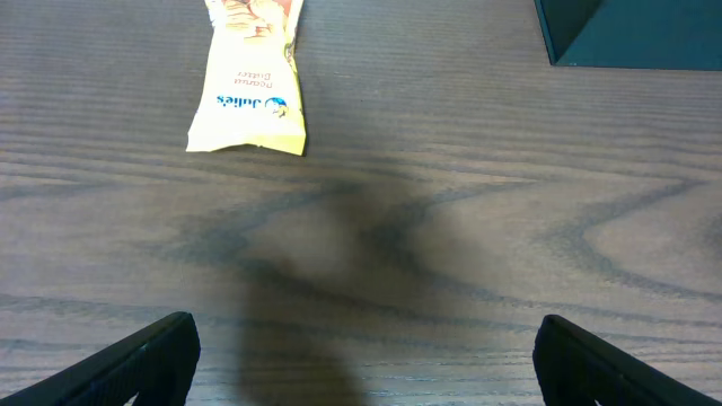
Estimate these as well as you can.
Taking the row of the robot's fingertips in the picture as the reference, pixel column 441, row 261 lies above it.
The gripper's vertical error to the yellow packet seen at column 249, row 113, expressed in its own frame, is 0.027 metres up.
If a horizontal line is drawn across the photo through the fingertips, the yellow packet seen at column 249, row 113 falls above it.
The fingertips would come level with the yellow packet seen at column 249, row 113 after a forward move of 0.137 metres.
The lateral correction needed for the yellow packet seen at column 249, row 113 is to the left.
